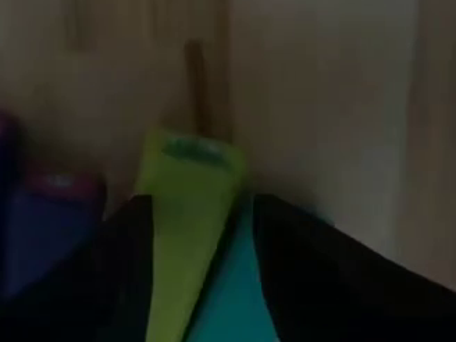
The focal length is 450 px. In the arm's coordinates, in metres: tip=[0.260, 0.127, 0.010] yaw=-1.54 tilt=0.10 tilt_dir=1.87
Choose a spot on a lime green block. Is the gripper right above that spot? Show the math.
Lime green block: at (184, 209)
Where the gripper would land: (205, 214)
Error right in the image ≈ -0.005 m
Error up in the image ≈ 0.002 m
Image right, in the arm's axes = (cos(yaw), sin(yaw)) = (cos(-1.54), sin(-1.54)) = (0.031, -1.000)
Image up, in the arm's axes = (-sin(yaw), cos(yaw)) = (1.000, 0.031)
Move = error right × image right + error up × image up = -0.005 × (0.031, -1.000) + 0.002 × (1.000, 0.031) = (0.002, 0.005) m
New position = tip + move = (0.260, 0.127) + (0.002, 0.005) = (0.262, 0.132) m
Length of the move = √(0.002² + 0.005²) = 0.005 m
Lined up (within 0.02 m)? 0.005 < 0.02, so yes
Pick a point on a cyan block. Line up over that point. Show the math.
Cyan block: at (224, 316)
Where the gripper would land: (205, 214)
Error right in the image ≈ 0.006 m
Error up in the image ≈ -0.029 m
Image right, in the arm's axes = (cos(yaw), sin(yaw)) = (cos(-1.54), sin(-1.54)) = (0.031, -1.000)
Image up, in the arm's axes = (-sin(yaw), cos(yaw)) = (1.000, 0.031)
Move = error right × image right + error up × image up = 0.006 × (0.031, -1.000) + (-0.029) × (1.000, 0.031) = (-0.029, -0.007) m
New position = tip + move = (0.260, 0.127) + (-0.029, -0.007) = (0.231, 0.120) m
Length of the move = √((-0.029)² + (-0.007)²) = 0.030 m
Lined up to begin with (within 0.02 m)? 0.030 ≥ 0.02, so no
